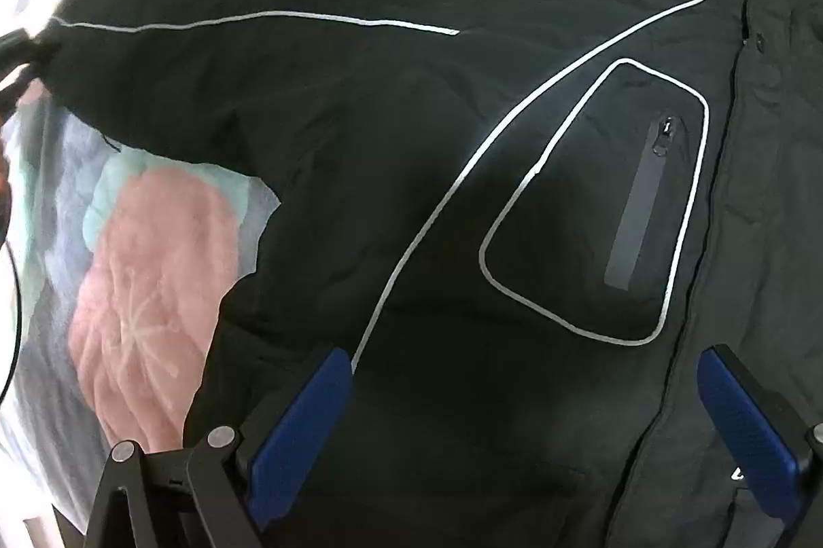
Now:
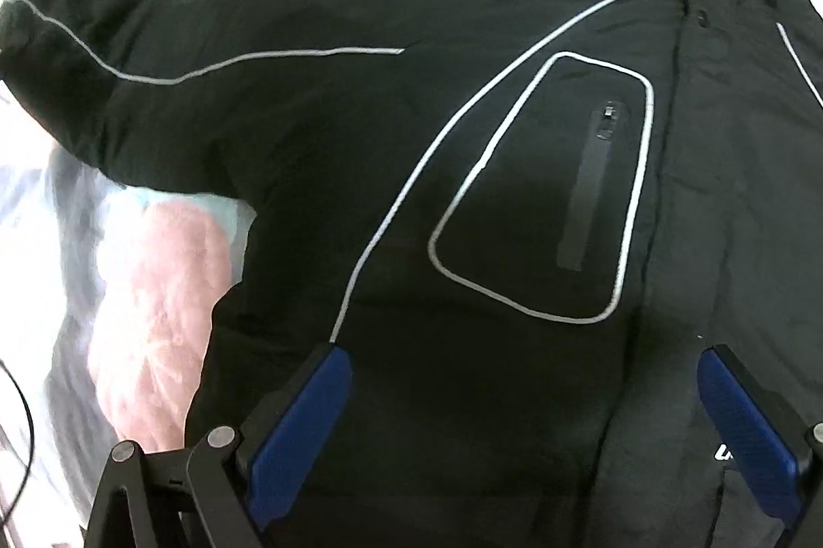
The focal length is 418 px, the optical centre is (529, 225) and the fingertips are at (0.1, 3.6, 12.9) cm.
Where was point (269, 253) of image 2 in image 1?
[292, 246]
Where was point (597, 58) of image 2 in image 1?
[657, 70]
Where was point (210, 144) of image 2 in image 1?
[229, 114]
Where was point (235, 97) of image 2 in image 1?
[261, 59]
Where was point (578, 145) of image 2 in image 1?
[634, 159]
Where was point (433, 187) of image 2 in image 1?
[483, 189]
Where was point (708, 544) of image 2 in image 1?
out of view
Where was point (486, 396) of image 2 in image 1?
[525, 414]
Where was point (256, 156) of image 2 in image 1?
[283, 133]
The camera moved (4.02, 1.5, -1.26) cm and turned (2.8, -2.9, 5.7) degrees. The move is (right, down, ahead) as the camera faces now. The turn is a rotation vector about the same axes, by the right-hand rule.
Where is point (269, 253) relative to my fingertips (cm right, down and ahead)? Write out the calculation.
In image 1: (292, 246)
Lens distortion: too large to triangulate
Depth by eye ≈ 20.9 cm
Right of the camera ≈ -15.2 cm
Down from the camera ≈ 1.7 cm
Offset = (right, down, depth) - fingertips = (-15.2, 1.7, 20.9) - (0.1, 3.6, 12.9) = (-15.3, -1.9, 8.0) cm
Would the fingertips close on that exact spot? no
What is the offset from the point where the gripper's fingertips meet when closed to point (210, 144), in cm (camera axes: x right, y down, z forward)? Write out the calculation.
In image 1: (229, 114)
Lens distortion: too large to triangulate
Depth by eye ≈ 22.0 cm
Right of the camera ≈ -21.8 cm
Down from the camera ≈ -5.5 cm
Offset = (right, down, depth) - fingertips = (-21.8, -5.5, 22.0) - (0.1, 3.6, 12.9) = (-21.9, -9.1, 9.1) cm
Would the fingertips close on that exact spot? no
